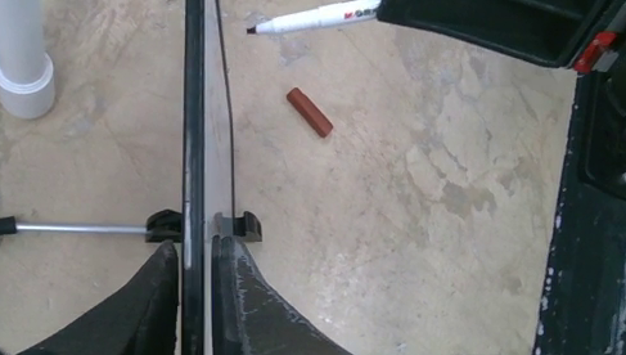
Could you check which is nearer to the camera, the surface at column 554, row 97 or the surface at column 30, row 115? The surface at column 30, row 115.
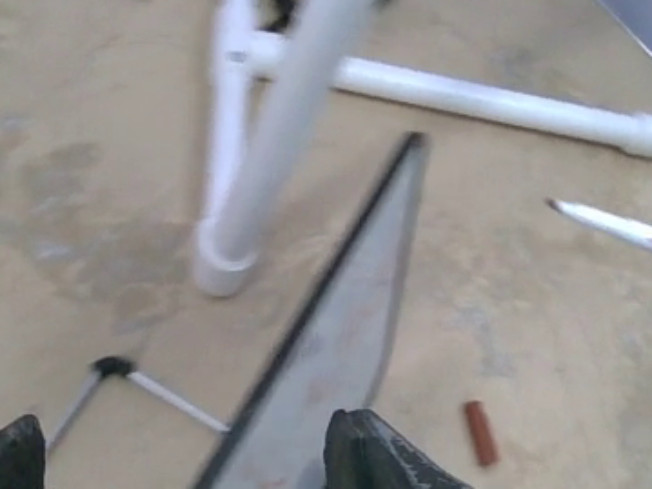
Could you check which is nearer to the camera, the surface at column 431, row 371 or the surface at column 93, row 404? The surface at column 93, row 404.
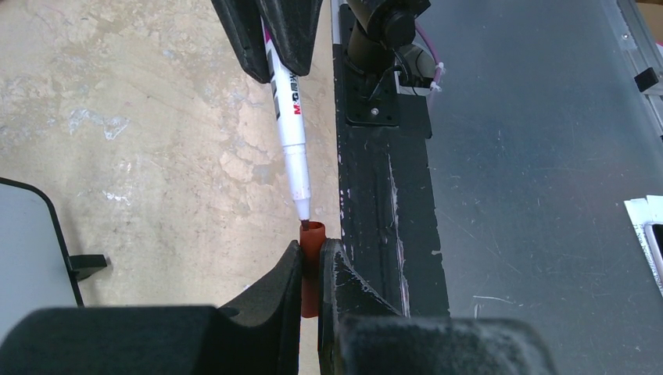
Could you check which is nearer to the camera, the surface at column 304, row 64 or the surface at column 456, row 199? The surface at column 304, row 64.
